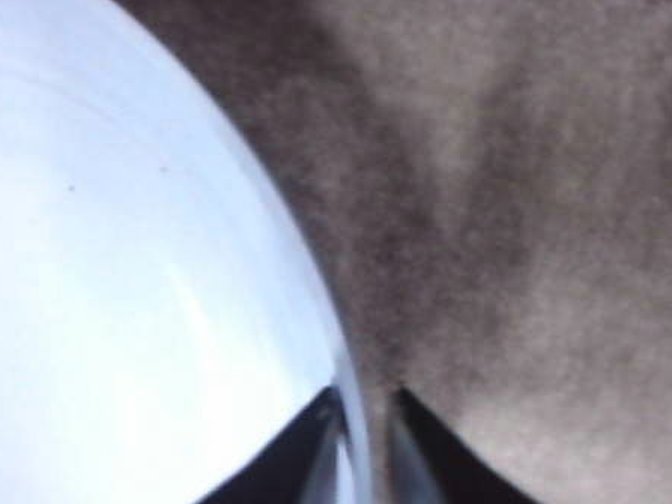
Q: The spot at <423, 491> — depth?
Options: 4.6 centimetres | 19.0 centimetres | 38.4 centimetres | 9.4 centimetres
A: 9.4 centimetres
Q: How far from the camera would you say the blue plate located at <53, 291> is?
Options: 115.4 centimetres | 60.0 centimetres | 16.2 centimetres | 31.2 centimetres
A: 16.2 centimetres
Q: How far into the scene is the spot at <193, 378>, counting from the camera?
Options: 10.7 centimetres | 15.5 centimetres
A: 15.5 centimetres
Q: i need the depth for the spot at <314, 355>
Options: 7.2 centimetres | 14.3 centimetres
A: 14.3 centimetres
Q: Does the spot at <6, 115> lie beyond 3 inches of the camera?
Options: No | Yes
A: Yes
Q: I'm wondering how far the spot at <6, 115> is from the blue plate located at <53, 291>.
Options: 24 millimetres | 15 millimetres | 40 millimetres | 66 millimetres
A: 40 millimetres
